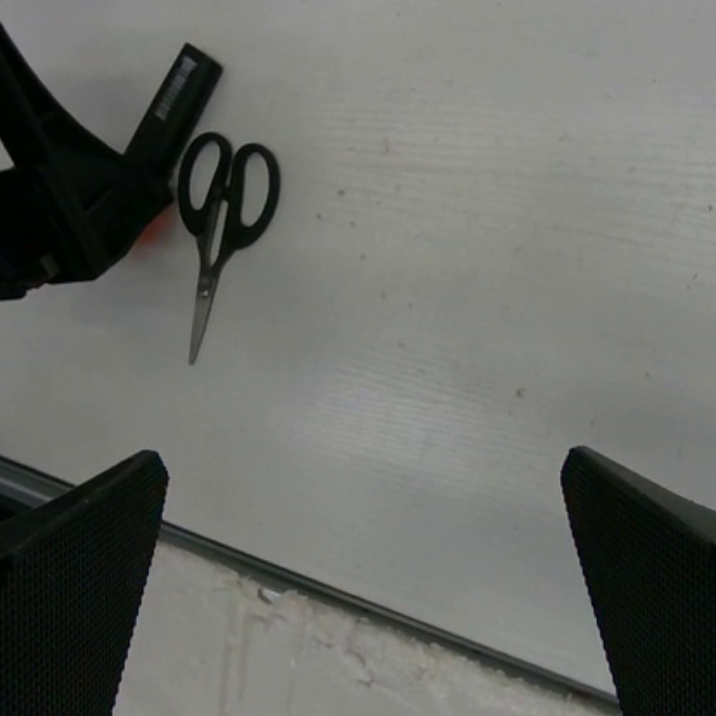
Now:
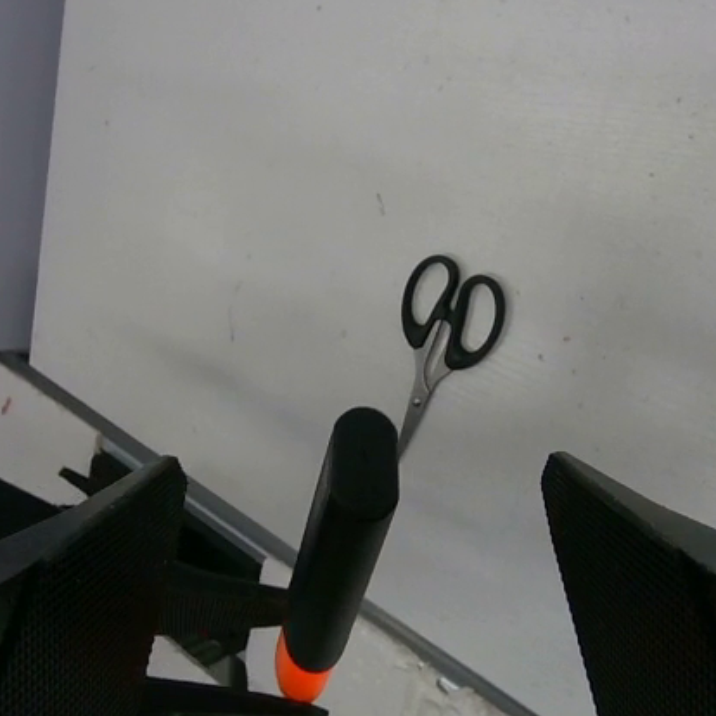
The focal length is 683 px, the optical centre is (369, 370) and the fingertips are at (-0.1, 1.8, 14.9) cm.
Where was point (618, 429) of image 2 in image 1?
[400, 270]
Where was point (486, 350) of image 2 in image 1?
[265, 222]
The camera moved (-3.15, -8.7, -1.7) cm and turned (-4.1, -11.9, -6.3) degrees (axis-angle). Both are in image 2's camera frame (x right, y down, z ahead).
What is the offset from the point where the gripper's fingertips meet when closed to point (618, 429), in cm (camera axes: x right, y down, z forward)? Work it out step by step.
Same point in image 1: (400, 270)
Lens distortion: small
Corrected for the turn = (400, 270) rotated by (4.1, 11.9, 6.3) degrees = (561, 227)
Parallax in y = 227 − 429 = -202 px
Pixels from centre = 227 − 370 = -143 px
Depth = (focal length × move down − pixels from centre × move ahead) / parallax = (683 × (-8.7) − (-143) × (-1.7)) / (-202) = (-5942.1 − 243.1) / (-202) = -6185.2 / (-202) = 30.6 cm
Right of the camera = (x − centre x) × depth / focal length = (618 − 369) × 30.6 / 683 = 11.2 cm
Down from the camera = (y − centre y) × depth / focal length = (429 − 370) × 30.6 / 683 = 2.6 cm
Offset = (right, down, depth) − fingertips = (11.2, 2.6, 30.6) − (-0.1, 1.8, 14.9) = (11.3, 0.8, 15.7) cm
Would closing now pinch that exact spot? no
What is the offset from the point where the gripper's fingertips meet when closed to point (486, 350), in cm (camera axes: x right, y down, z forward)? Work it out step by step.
Same point in image 1: (265, 222)
Lens distortion: small
Corrected for the turn = (265, 222) rotated by (4.1, 11.9, 6.3) degrees = (427, 168)
Parallax in y = 168 − 350 = -182 px
Pixels from centre = 168 − 370 = -202 px
Depth = (focal length × move down − pixels from centre × move ahead) / parallax = (683 × (-8.7) − (-202) × (-1.7)) / (-182) = (-5942.1 − 343.4) / (-182) = -6285.5 / (-182) = 34.5 cm
Right of the camera = (x − centre x) × depth / focal length = (486 − 369) × 34.5 / 683 = 5.9 cm
Down from the camera = (y − centre y) × depth / focal length = (350 − 370) × 34.5 / 683 = -1.0 cm
Offset = (right, down, depth) − fingertips = (5.9, -1.0, 34.5) − (-0.1, 1.8, 14.9) = (6.0, -2.8, 19.6) cm
Would closing now pinch that exact spot? no
